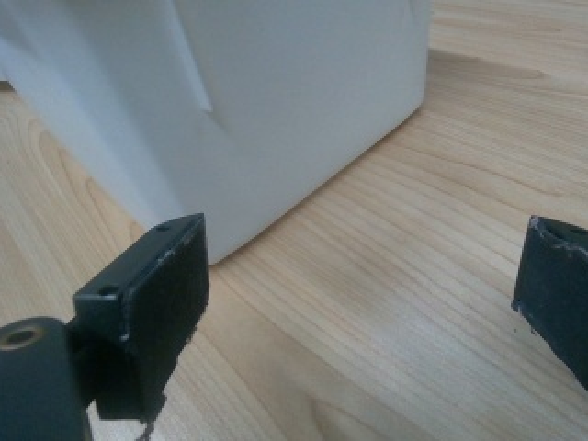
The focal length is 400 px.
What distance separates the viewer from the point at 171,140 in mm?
123

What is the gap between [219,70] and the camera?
12.2 centimetres

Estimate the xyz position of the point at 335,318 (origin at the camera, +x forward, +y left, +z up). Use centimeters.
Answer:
(14.2, -1.5, -3.5)

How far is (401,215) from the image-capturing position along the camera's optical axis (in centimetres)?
16.9

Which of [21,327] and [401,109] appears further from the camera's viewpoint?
[401,109]

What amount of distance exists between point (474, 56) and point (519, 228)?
15.5 cm

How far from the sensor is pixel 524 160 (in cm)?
17.8

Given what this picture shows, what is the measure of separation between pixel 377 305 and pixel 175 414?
76 millimetres

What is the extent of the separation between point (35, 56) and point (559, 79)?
24.8 cm

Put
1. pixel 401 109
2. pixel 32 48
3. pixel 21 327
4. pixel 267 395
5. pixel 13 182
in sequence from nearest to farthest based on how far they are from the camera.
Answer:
1. pixel 21 327
2. pixel 32 48
3. pixel 267 395
4. pixel 401 109
5. pixel 13 182

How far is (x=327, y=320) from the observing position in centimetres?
14.2

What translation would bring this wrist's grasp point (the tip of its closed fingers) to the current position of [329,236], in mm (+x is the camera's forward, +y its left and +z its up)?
(58, 1, 0)

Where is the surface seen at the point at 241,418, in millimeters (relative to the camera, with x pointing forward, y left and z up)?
(125, 16, -61)

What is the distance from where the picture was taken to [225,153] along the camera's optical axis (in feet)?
0.455

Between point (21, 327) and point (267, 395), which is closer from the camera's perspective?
point (21, 327)

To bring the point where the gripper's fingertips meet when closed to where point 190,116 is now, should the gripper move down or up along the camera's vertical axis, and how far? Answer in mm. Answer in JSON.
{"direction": "up", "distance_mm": 38}

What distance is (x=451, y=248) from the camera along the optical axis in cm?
15.3

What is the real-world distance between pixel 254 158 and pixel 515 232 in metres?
0.105

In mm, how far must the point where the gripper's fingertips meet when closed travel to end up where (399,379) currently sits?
47

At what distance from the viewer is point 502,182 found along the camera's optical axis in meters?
0.171

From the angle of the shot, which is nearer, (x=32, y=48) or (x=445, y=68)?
(x=32, y=48)

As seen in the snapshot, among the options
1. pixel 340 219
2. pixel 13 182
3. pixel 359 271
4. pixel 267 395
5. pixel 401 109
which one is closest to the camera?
pixel 267 395

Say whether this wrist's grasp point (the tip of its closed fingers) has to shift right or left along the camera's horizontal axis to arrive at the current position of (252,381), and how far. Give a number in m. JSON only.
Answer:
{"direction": "left", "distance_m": 0.030}

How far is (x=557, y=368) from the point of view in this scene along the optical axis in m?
0.114

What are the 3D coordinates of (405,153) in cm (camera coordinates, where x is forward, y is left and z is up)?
(19.8, -5.6, 3.4)

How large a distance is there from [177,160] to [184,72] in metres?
0.027

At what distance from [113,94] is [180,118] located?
2.0 cm
